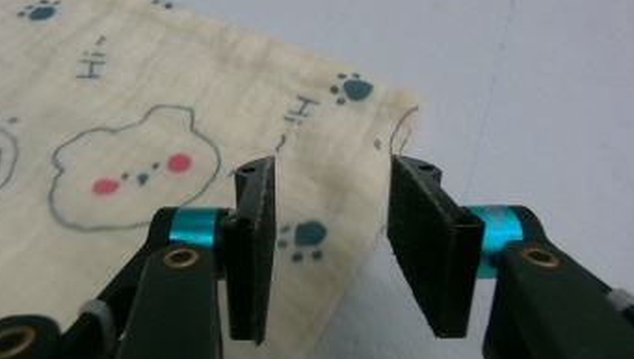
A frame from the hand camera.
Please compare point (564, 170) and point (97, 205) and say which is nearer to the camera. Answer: point (97, 205)
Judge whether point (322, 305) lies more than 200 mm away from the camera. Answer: no
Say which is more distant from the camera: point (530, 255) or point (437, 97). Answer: point (437, 97)
